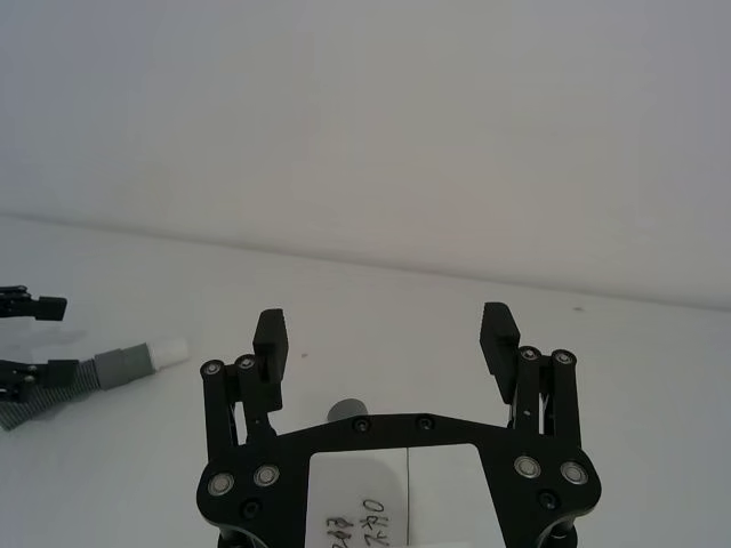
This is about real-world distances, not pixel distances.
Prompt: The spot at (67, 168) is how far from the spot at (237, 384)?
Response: Roughly 19.0 in

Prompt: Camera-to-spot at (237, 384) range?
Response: Roughly 5.7 in

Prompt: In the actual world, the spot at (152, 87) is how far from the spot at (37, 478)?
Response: Roughly 13.6 in

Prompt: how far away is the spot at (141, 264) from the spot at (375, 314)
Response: Roughly 10.0 in

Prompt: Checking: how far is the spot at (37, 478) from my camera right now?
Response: Roughly 10.7 in

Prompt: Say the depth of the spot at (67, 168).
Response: Roughly 19.5 in

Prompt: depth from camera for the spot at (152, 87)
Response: Roughly 16.9 in

